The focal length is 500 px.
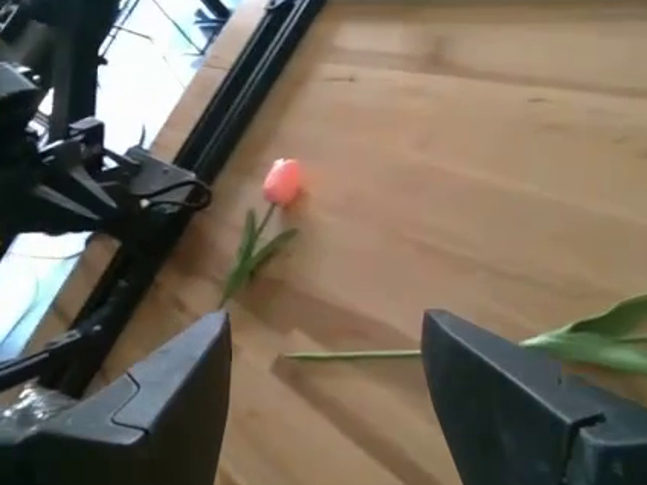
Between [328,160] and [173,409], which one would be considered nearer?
[173,409]

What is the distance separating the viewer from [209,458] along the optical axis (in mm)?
84

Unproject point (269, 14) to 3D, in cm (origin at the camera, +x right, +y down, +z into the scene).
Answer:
(-7.1, -29.5, 63.9)

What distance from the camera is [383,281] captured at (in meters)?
0.408

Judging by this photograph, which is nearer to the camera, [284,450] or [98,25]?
[284,450]

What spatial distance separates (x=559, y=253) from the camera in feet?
1.127

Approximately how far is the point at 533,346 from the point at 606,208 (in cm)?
10.5

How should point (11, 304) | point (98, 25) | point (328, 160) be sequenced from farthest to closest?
point (11, 304)
point (98, 25)
point (328, 160)

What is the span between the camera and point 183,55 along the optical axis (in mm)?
2620

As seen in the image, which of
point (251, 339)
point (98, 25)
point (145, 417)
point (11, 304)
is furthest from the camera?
point (11, 304)

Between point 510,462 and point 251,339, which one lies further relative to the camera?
point 251,339

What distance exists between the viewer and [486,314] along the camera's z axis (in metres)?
0.352

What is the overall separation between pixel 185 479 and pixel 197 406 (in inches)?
0.40

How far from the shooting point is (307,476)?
37.3 centimetres

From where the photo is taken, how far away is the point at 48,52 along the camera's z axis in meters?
0.776

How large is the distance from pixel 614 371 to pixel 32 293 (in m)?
2.738

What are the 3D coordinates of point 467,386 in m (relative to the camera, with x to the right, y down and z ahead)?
(0.025, 0.025, 0.086)

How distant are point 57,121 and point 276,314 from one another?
0.318 m

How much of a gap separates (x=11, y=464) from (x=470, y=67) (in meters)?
0.477

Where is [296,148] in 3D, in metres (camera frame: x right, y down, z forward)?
(-0.029, -0.101, 0.533)

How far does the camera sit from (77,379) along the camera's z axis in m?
0.552

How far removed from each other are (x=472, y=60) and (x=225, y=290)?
1.044 ft

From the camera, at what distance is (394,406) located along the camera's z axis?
35.9 cm
